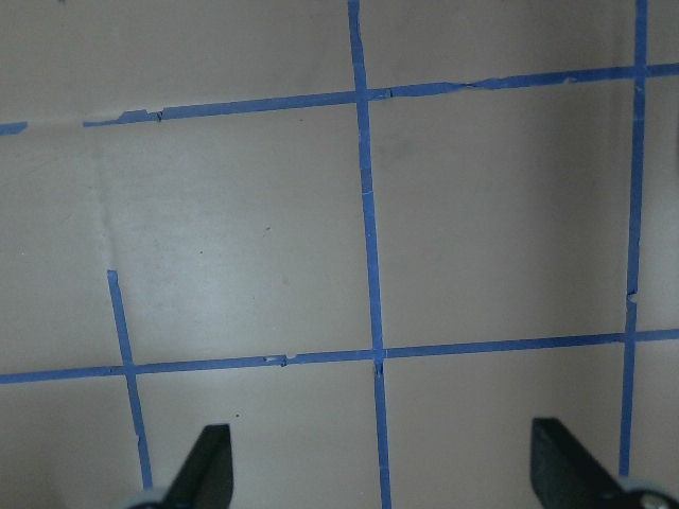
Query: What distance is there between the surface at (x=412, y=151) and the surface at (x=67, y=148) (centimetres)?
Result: Around 31.2 cm.
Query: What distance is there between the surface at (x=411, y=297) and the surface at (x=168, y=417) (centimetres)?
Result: Around 27.3 cm.
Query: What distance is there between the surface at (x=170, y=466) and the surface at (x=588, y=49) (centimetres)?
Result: Around 56.0 cm.
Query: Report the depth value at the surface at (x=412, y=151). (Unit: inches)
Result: Around 17.3 in.
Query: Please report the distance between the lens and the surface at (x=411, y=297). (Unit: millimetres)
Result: Around 466 mm.
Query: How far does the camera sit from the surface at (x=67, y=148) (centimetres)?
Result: Around 44.7 cm.
